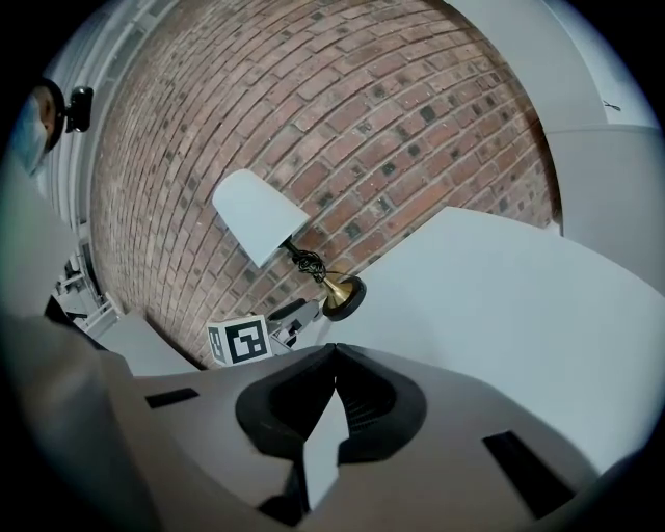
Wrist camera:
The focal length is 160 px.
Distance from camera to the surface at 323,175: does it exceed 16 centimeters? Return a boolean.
true
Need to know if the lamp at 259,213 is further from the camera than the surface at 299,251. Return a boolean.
false
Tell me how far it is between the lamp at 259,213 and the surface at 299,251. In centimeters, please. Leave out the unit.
12.6
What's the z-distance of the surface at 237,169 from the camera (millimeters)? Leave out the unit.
360
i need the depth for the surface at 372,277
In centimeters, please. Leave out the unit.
39.9
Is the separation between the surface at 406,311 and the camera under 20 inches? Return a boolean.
true
